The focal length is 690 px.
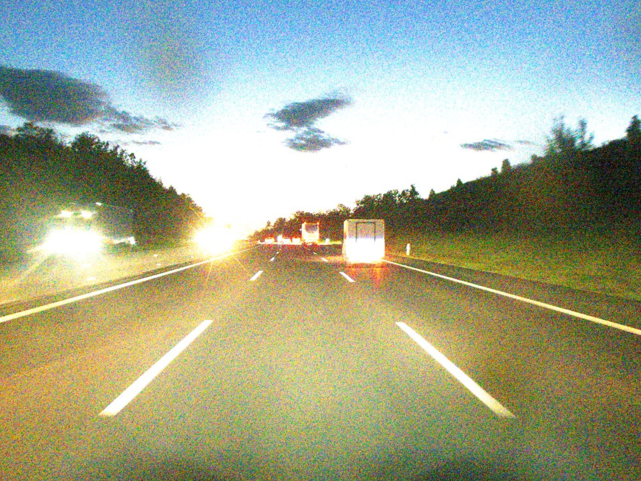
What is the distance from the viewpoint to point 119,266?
987 inches

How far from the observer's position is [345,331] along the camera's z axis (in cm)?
1138

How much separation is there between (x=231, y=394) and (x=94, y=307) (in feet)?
27.9

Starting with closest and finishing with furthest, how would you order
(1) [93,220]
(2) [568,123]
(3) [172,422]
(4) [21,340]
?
(3) [172,422] < (4) [21,340] < (2) [568,123] < (1) [93,220]

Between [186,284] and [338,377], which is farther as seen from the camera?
[186,284]

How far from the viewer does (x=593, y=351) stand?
9391 millimetres

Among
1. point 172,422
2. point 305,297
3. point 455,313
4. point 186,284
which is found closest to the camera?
point 172,422

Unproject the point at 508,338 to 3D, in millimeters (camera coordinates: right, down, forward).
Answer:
(2906, 1438, 10716)

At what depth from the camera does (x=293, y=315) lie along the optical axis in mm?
13593

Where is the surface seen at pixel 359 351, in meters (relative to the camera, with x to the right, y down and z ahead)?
(0.53, 1.42, 9.31)

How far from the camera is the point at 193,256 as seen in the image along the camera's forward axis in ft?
139

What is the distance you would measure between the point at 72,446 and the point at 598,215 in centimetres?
3529

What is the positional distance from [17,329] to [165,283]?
10.4m

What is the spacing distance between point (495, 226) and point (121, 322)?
48.3 metres

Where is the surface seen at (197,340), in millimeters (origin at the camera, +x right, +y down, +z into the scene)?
(-1836, 1415, 10296)

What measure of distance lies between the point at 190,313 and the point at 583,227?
27771 mm

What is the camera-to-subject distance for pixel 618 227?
103 feet

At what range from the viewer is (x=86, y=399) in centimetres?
651

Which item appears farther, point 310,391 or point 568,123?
point 568,123

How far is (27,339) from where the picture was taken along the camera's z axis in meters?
10.1

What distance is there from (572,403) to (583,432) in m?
0.96

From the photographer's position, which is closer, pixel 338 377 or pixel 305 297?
pixel 338 377

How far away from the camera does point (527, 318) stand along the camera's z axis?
13393mm
